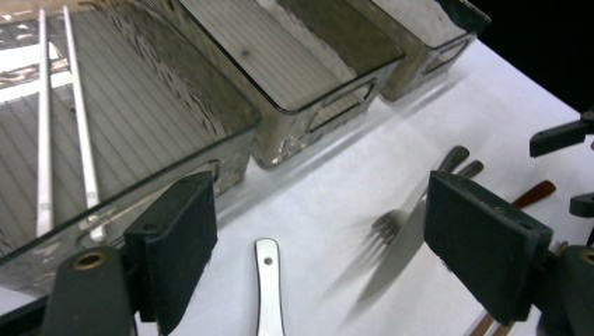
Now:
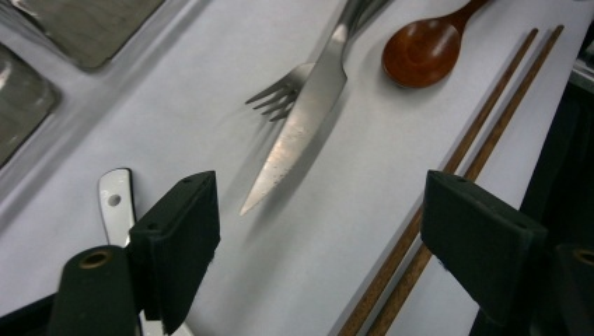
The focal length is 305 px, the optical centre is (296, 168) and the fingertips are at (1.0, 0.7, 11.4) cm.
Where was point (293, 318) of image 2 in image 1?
out of view
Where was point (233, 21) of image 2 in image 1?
[357, 166]
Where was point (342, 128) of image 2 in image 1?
[416, 263]
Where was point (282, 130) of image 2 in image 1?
[384, 252]
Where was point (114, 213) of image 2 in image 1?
[267, 271]
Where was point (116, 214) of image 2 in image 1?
[268, 273]
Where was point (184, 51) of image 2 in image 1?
[323, 174]
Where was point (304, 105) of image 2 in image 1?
[402, 240]
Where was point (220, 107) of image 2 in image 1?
[340, 219]
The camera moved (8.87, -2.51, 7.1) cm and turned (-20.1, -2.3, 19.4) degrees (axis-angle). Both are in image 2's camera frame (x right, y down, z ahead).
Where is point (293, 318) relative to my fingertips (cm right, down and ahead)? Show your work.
In image 1: out of view, so can't triangulate
Depth by eye ≈ 15.3 cm
Right of the camera = (x − centre x) × depth / focal length = (293 − 296) × 15.3 / 305 = -0.2 cm
Down from the camera = (y − centre y) × depth / focal length = (318 − 168) × 15.3 / 305 = 7.5 cm
Offset = (right, down, depth) − fingertips = (-0.2, 7.5, 15.3) − (1.0, 0.7, 11.4) = (-1.2, 6.8, 3.9) cm
Between the fingers? no
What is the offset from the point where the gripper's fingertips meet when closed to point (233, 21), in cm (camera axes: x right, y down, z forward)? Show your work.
In image 1: (357, 166)
Lens distortion: small
With the camera's turn undone = (357, 166) rotated by (20.1, 2.3, -19.4) degrees = (351, 31)
Parallax in x = 351 − 233 = 118 px
Pixels from centre = 351 − 296 = 55 px
Depth = (focal length × move right − pixels from centre × move ahead) / parallax = (305 × 8.87 − 55 × 7.1) / 118 = (2705.35 − 390.5) / 118 = 2314.85 / 118 = 19.6 cm
Right of the camera = (x − centre x) × depth / focal length = (233 − 296) × 19.6 / 305 = -4.0 cm
Down from the camera = (y − centre y) × depth / focal length = (21 − 168) × 19.6 / 305 = -9.4 cm
Offset = (right, down, depth) − fingertips = (-4.0, -9.4, 19.6) − (1.0, 0.7, 11.4) = (-5.0, -10.1, 8.2) cm
Between the fingers? no
